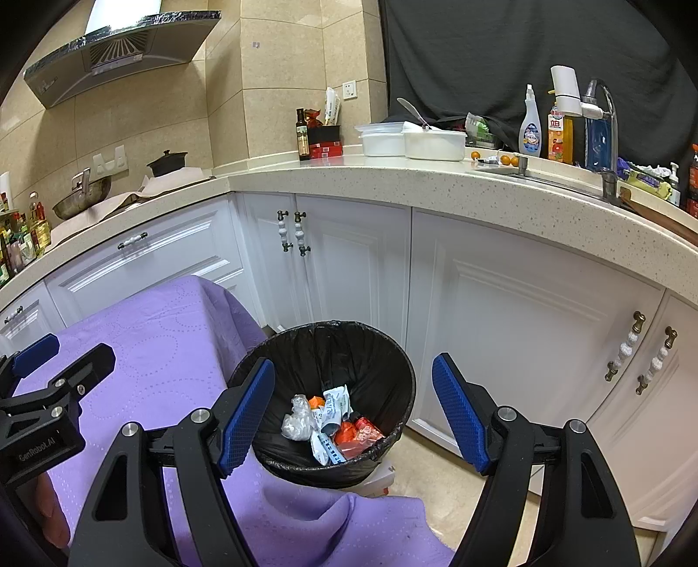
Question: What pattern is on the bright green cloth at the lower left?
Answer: The cloth at the lower left is purple, not bright green.

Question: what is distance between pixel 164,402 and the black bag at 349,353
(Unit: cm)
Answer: Straight line: 32.4 cm.

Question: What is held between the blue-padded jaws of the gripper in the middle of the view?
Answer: Nothing

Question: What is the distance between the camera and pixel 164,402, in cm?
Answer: It's 22.9 cm away.

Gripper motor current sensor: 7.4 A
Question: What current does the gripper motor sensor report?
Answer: 7.4 A

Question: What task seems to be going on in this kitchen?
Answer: Handling the trash

